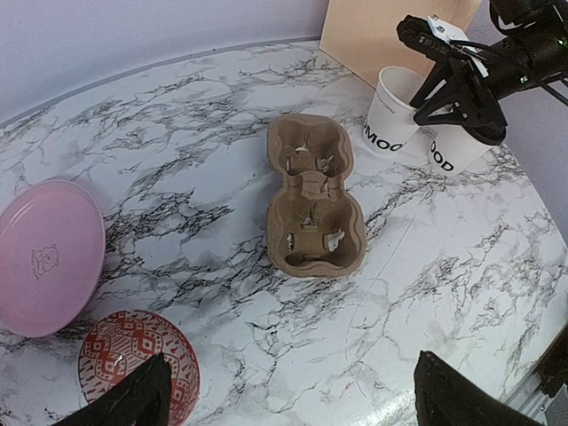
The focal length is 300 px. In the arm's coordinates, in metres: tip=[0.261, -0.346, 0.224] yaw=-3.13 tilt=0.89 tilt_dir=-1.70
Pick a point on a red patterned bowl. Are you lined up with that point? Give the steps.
Red patterned bowl: at (127, 337)
Spot straight below the gripper: (260, 360)
Gap right in the picture ~ -0.136 m
Gap up in the picture ~ 0.014 m
Picture right, in the arm's axes = (cos(yaw), sin(yaw)) = (cos(-3.13), sin(-3.13)) = (-1.000, -0.012)
Picture up, in the arm's axes = (-sin(yaw), cos(yaw)) = (0.012, -1.000)
Move = gap right * picture right + gap up * picture up = -0.136 * (-1.000, -0.012) + 0.014 * (0.012, -1.000) = (0.136, -0.012) m
Goal = tip + move = (0.261, -0.346) + (0.136, -0.012) = (0.397, -0.358) m
Distance to move = sqrt(0.136**2 + (-0.012)**2) = 0.137 m
Lined up (within 0.02 m)? 0.137 >= 0.02, so no
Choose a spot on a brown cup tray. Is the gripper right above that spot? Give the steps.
Brown cup tray: at (316, 226)
Spot straight below the gripper: (260, 360)
Gap right in the picture ~ 0.064 m
Gap up in the picture ~ 0.152 m
Picture right, in the arm's axes = (cos(yaw), sin(yaw)) = (cos(-3.13), sin(-3.13)) = (-1.000, -0.012)
Picture up, in the arm's axes = (-sin(yaw), cos(yaw)) = (0.012, -1.000)
Move = gap right * picture right + gap up * picture up = 0.064 * (-1.000, -0.012) + 0.152 * (0.012, -1.000) = (-0.062, -0.153) m
Goal = tip + move = (0.261, -0.346) + (-0.062, -0.153) = (0.199, -0.499) m
Distance to move = sqrt((-0.062)**2 + (-0.153)**2) = 0.165 m
Lined up (within 0.02 m)? 0.165 >= 0.02, so no
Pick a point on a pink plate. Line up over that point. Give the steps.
Pink plate: at (51, 228)
Spot straight below the gripper: (260, 360)
Gap right in the picture ~ -0.274 m
Gap up in the picture ~ 0.131 m
Picture right, in the arm's axes = (cos(yaw), sin(yaw)) = (cos(-3.13), sin(-3.13)) = (-1.000, -0.012)
Picture up, in the arm's axes = (-sin(yaw), cos(yaw)) = (0.012, -1.000)
Move = gap right * picture right + gap up * picture up = -0.274 * (-1.000, -0.012) + 0.131 * (0.012, -1.000) = (0.276, -0.128) m
Goal = tip + move = (0.261, -0.346) + (0.276, -0.128) = (0.537, -0.474) m
Distance to move = sqrt(0.276**2 + (-0.128)**2) = 0.304 m
Already lined up (within 0.02 m)? 0.304 >= 0.02, so no
